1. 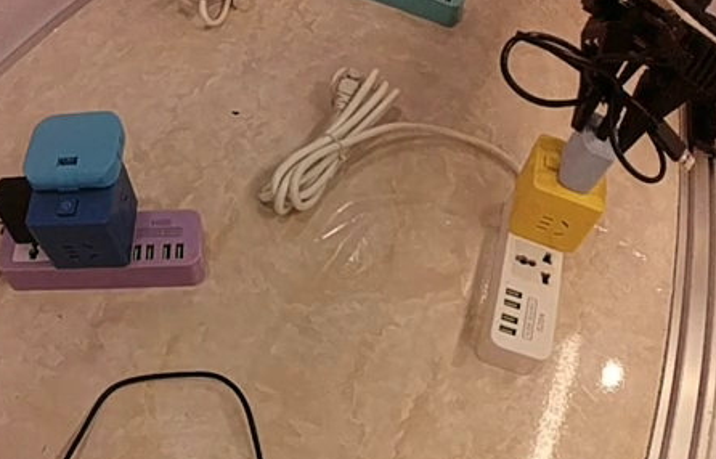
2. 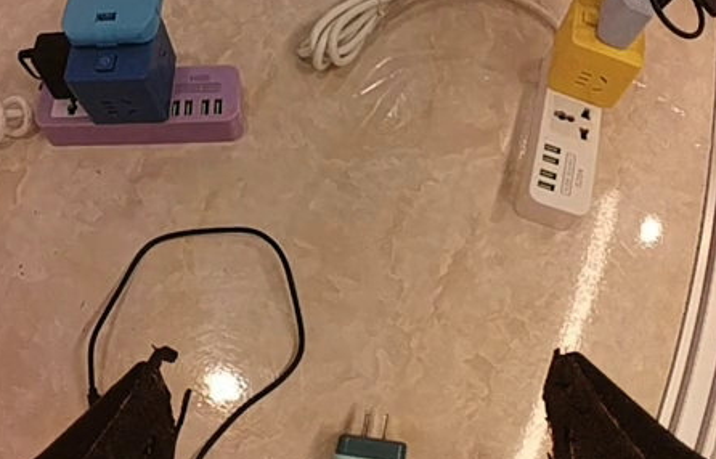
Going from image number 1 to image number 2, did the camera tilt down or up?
down

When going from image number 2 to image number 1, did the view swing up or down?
up

